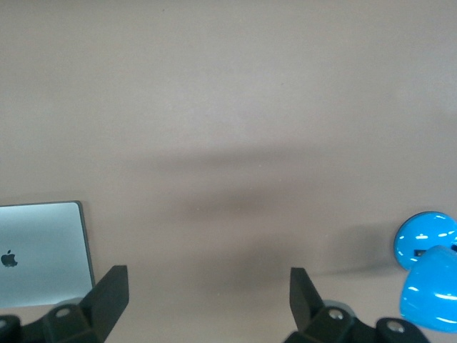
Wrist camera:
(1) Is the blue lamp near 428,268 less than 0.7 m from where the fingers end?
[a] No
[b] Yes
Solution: [b] Yes
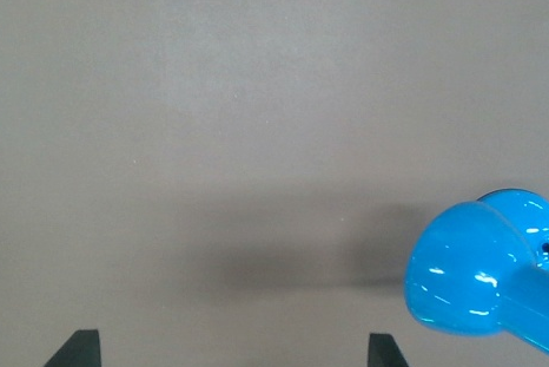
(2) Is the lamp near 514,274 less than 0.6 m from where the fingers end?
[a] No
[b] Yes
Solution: [b] Yes
